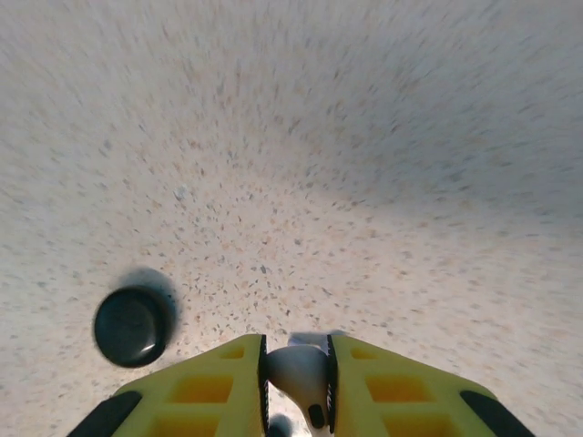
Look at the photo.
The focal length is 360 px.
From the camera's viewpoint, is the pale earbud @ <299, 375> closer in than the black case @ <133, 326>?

Yes.

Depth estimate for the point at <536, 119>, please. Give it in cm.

It's roughly 19.8 centimetres from the lens.

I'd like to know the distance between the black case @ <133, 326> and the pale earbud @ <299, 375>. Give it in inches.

About 6.2 inches, straight-line.

